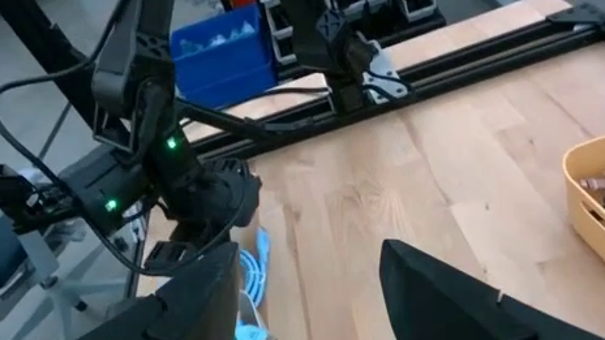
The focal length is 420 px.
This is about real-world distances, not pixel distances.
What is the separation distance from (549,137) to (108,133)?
0.516m

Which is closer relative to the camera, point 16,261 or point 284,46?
point 16,261

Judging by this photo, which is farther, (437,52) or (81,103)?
(437,52)

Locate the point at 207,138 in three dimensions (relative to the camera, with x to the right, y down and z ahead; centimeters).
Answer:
(-16.6, -5.4, 72.9)

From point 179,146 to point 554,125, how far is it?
46.3cm

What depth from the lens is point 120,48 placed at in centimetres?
37.0

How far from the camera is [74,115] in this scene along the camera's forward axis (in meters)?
3.122

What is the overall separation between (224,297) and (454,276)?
4.5cm

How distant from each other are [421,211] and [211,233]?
0.251 metres

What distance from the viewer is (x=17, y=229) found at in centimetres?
72.6

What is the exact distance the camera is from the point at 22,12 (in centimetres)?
49.4

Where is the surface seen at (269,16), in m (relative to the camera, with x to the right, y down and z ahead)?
(-0.182, -0.819, 2.264)

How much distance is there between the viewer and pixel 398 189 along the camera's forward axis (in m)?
0.554

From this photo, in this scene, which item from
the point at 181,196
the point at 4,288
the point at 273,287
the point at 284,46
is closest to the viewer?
the point at 181,196

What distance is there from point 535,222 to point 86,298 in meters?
1.689

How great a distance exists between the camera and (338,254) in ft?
1.662

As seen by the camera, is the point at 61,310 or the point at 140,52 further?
the point at 61,310

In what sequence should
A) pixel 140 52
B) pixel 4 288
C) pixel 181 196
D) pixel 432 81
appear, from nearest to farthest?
pixel 140 52
pixel 181 196
pixel 432 81
pixel 4 288

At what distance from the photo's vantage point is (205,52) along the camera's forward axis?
2245 millimetres

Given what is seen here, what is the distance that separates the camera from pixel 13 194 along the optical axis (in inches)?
27.08

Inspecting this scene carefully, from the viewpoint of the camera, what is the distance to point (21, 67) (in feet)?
12.712

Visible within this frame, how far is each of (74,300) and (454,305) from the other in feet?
6.030

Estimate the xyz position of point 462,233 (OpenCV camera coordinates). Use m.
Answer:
(0.176, 0.072, 0.481)
